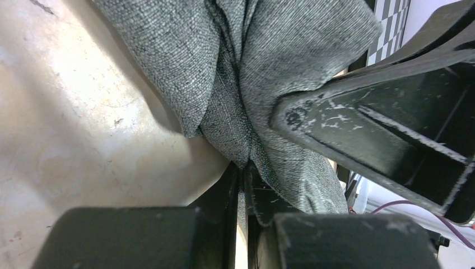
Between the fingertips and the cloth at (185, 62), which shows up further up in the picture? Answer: the cloth at (185, 62)
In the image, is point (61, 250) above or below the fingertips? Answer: below
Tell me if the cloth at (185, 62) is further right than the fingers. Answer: no
